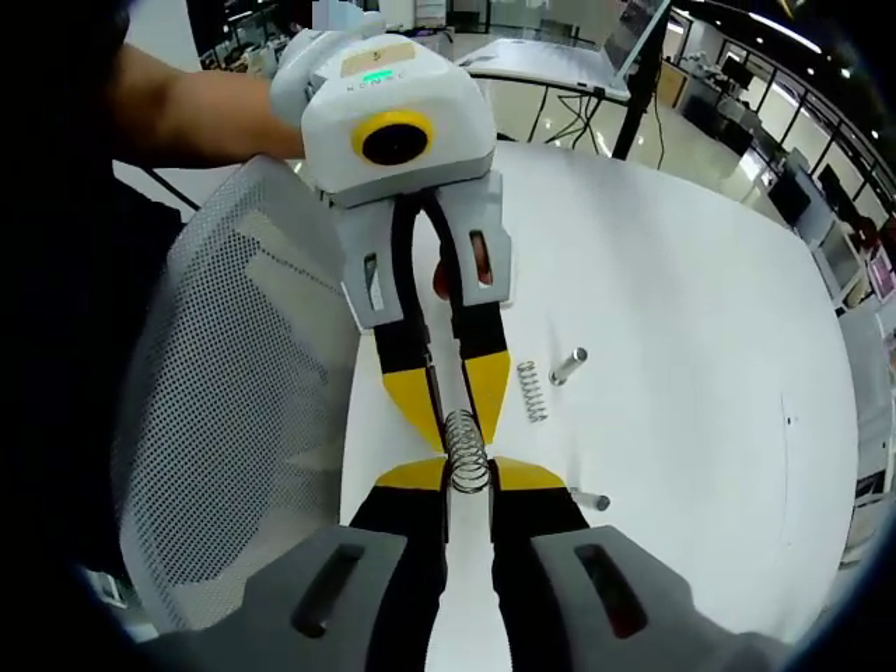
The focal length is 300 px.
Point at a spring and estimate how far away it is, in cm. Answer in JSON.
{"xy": [536, 409], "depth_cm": 24.2}
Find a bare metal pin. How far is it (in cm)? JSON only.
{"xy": [557, 377], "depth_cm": 24.5}
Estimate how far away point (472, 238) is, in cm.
13.2
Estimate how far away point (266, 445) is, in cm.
20.4
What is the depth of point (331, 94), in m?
0.061
